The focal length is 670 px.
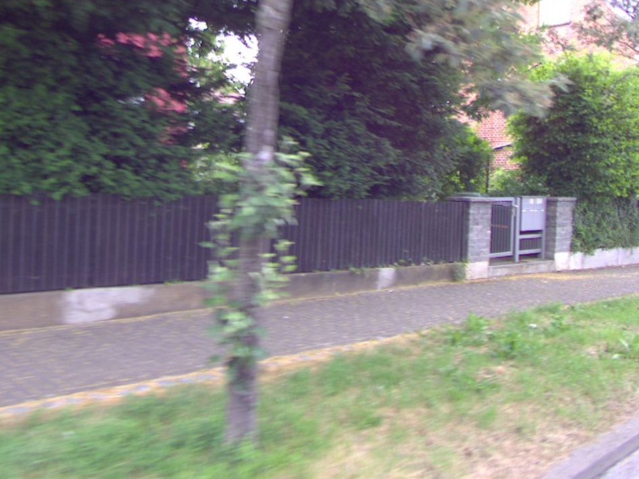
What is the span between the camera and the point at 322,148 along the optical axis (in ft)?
27.0

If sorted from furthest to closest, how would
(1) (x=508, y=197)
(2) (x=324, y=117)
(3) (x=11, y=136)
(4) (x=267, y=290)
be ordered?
(1) (x=508, y=197) > (2) (x=324, y=117) > (4) (x=267, y=290) > (3) (x=11, y=136)

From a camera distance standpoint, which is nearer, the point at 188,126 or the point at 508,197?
the point at 188,126

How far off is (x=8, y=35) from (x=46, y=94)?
86cm

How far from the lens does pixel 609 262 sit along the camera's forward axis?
46.9 feet

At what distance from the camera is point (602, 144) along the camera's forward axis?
509 inches

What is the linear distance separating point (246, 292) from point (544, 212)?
23.0 ft

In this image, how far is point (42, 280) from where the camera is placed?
5.84m

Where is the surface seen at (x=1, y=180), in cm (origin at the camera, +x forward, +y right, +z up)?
(543, -272, 48)

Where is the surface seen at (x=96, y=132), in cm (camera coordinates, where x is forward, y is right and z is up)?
(623, -215, 99)

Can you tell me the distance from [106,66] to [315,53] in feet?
9.15

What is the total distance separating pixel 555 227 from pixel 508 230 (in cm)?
216

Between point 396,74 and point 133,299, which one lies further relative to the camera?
point 396,74

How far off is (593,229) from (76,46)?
10.8 m

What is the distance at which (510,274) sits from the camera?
11.3 m

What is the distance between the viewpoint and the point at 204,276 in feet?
23.5

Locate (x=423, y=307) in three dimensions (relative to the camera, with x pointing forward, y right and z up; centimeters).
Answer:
(795, 114, -73)

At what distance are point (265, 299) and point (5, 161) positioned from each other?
3.30 meters

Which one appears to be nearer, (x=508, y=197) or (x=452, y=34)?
(x=452, y=34)

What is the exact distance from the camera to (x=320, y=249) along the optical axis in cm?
890

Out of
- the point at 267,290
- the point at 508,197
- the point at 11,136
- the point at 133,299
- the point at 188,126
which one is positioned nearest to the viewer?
the point at 11,136

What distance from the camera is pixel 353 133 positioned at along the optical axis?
8777 mm

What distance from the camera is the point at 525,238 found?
1276 cm
